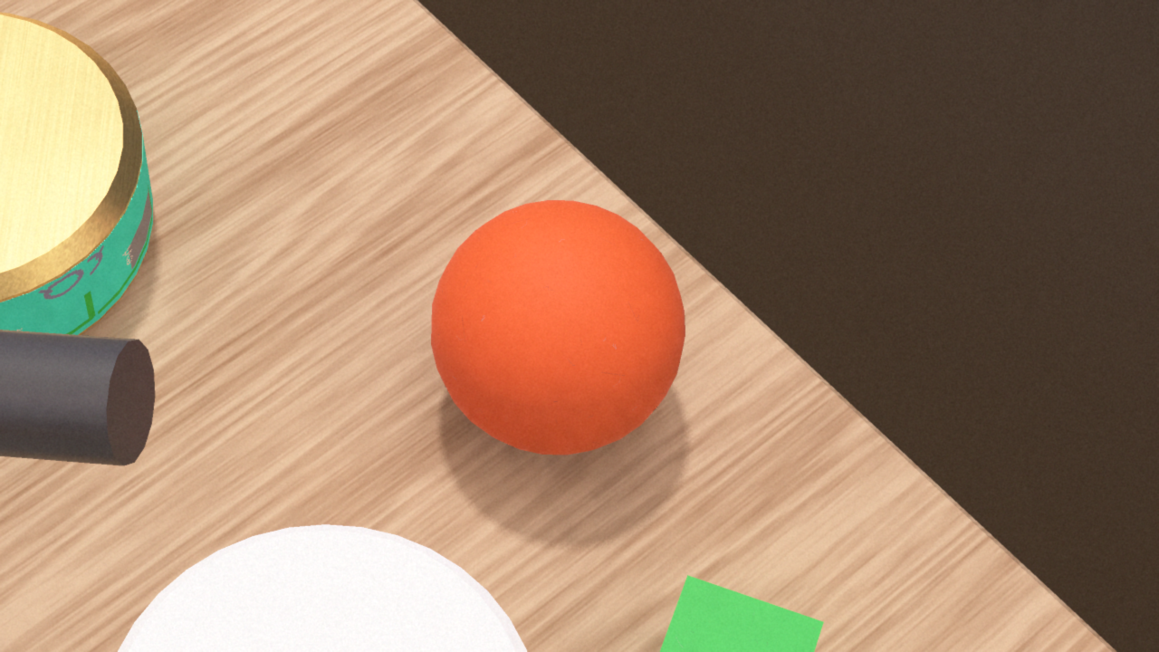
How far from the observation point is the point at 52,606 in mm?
496

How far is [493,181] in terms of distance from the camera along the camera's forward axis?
22.25 inches

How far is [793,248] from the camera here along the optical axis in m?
0.774

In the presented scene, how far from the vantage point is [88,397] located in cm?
38.2

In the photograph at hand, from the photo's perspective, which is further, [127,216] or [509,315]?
[127,216]

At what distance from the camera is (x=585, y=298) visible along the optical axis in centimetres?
48.2

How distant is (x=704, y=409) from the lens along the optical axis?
1.750 feet

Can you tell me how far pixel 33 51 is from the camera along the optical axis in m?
0.533

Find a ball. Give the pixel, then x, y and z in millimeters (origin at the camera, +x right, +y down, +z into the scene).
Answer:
(558, 327), at (-4, 0, 481)

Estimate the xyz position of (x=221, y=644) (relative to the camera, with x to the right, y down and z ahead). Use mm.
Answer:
(-51, 46, 328)

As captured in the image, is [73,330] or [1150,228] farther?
[1150,228]

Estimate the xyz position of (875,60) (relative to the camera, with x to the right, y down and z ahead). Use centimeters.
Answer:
(8.8, -7.9, 67.7)

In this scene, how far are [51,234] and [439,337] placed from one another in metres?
0.090

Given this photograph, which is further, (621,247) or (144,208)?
(144,208)

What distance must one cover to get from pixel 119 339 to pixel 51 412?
0.018m

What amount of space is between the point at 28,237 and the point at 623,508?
0.146 metres

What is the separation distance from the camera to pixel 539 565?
50.9 centimetres

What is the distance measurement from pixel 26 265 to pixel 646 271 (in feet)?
0.447
